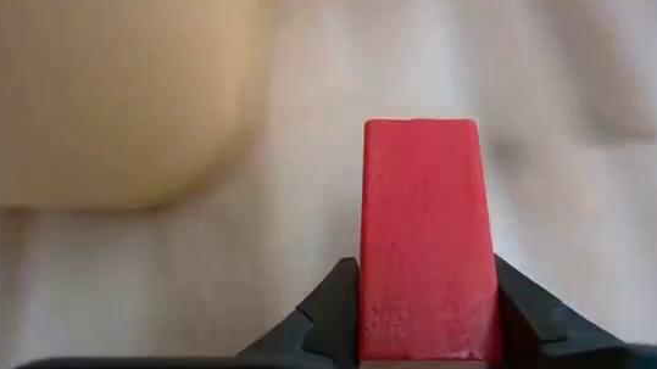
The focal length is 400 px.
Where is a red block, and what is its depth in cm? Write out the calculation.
Pixel: (422, 233)
Edges: (361, 246), (491, 246)
Apparent size = 491 − 361 = 130 px
Real size ≈ 2.8 cm
Depth = focal length × real size ÷ apparent size = 400 × 2.8 ÷ 130 = 8.6 cm
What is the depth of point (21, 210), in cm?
15.2
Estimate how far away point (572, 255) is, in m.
0.145
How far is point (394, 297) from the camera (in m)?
0.081
